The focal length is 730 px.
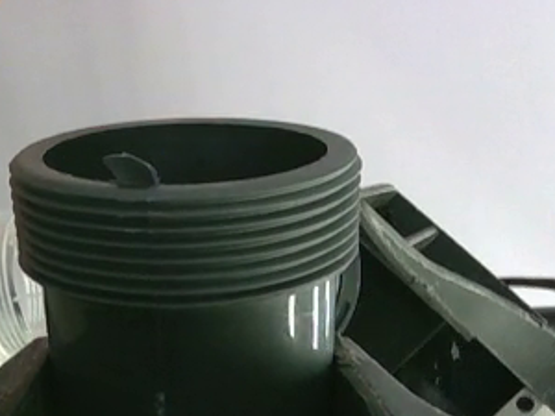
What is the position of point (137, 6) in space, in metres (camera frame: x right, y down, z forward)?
(-0.148, -0.211, 0.761)

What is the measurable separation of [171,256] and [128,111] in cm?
72.4

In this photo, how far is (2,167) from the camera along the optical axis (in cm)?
81.7

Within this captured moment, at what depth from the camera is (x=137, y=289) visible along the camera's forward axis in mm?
97

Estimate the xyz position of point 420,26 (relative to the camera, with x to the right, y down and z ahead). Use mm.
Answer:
(142, -182, 768)

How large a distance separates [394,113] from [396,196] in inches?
20.92

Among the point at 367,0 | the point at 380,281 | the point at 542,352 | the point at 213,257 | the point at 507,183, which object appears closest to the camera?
the point at 213,257

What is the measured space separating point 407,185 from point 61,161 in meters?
0.72

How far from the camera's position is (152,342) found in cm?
10.1

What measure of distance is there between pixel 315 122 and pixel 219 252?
711mm

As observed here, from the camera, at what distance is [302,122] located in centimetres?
79.9

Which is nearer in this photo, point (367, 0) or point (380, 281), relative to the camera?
point (380, 281)

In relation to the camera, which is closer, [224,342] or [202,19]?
[224,342]

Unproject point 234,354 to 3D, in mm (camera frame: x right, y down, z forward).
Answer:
(-6, 21, 103)

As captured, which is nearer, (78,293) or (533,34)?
(78,293)

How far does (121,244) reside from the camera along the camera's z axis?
9.5cm

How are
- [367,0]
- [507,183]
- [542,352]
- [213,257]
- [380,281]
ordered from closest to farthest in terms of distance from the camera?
[213,257], [542,352], [380,281], [367,0], [507,183]

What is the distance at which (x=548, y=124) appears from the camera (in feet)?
2.62

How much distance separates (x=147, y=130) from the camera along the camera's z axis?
0.451ft

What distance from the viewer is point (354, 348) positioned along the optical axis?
138 mm

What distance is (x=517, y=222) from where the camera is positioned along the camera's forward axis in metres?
0.83

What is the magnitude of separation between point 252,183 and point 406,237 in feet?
0.58
